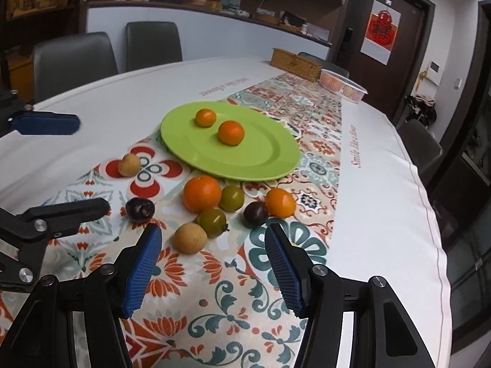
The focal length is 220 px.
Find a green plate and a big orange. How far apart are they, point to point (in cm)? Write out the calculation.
Green plate: at (267, 153), depth ~ 32.6 cm
Big orange: at (201, 192), depth ~ 20.6 cm
Offset in the image plane ~ 10.4 cm
Depth offset = 32.6 - 20.6 = 12.0 cm
Straight-line distance = sqrt(offset in the image plane**2 + depth offset**2) = sqrt(10.4**2 + 12.0**2) = 15.9 cm
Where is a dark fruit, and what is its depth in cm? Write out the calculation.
Pixel: (140, 209)
Opposite edges: (140, 197), (140, 223)
Size in the image = 223 - 197 = 26 px
Real size ~ 2.4 cm
Distance from the camera = focal length * real size / size in the image = 220 * 2.4 / 26 = 20.3 cm
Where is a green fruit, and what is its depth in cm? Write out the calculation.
Pixel: (232, 198)
Opposite edges: (229, 211), (235, 186)
Size in the image = sqrt((235 - 229)**2 + (211 - 186)**2) = 26 px
Real size ~ 2.7 cm
Distance from the camera = focal length * real size / size in the image = 220 * 2.7 / 26 = 22.8 cm
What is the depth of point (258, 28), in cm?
173.1
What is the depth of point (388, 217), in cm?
26.7
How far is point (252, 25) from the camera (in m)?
1.737
